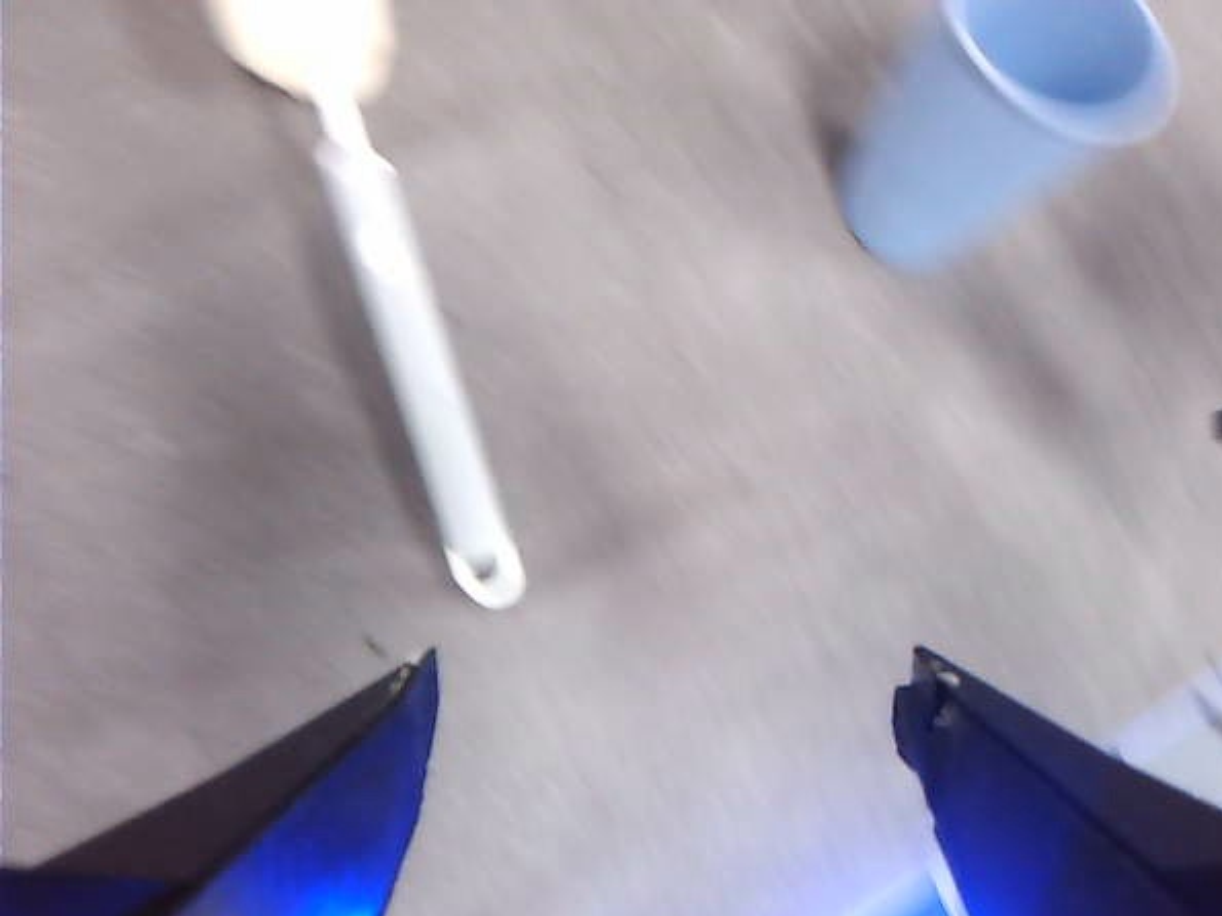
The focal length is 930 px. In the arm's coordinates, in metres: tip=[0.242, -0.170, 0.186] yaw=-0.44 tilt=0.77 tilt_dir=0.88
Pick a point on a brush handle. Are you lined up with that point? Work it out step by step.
Brush handle: at (362, 185)
Going straight down, the gripper lands at: (539, 786)
Offset right in the image ≈ -0.073 m
Offset up in the image ≈ 0.191 m
Image right, in the arm's axes = (cos(yaw), sin(yaw)) = (cos(-0.44), sin(-0.44)) = (0.905, -0.426)
Image up, in the arm's axes = (-sin(yaw), cos(yaw)) = (0.426, 0.905)
Move = offset right × image right + offset up × image up = -0.073 × (0.905, -0.426) + 0.191 × (0.426, 0.905) = (0.015, 0.204) m
Target = tip + move = (0.242, -0.170) + (0.015, 0.204) = (0.257, 0.034) m
Length of the move = √(0.015² + 0.204²) = 0.205 m
Lined up (within 0.02 m)? 0.205 ≥ 0.02, so no
